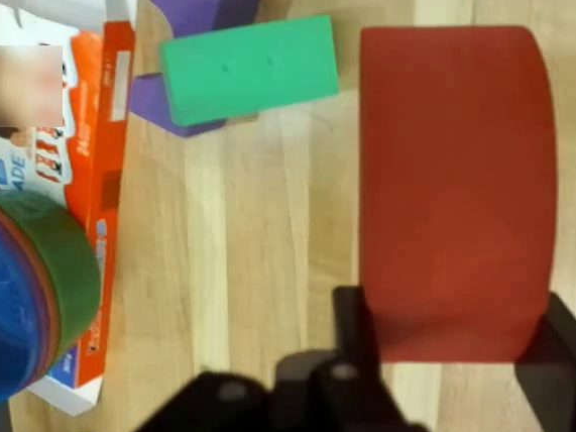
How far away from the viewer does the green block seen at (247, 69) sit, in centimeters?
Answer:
The estimated depth of the green block seen at (247, 69) from the camera is 31.9 centimeters.
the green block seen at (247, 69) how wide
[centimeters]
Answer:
From the image, the width of the green block seen at (247, 69) is estimated at 3.5 centimeters.
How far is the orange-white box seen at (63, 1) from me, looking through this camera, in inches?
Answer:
The z-distance from the camera to the orange-white box seen at (63, 1) is 16.5 inches.
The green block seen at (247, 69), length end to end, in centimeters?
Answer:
Tip to tip, the green block seen at (247, 69) measures about 7.4 centimeters.
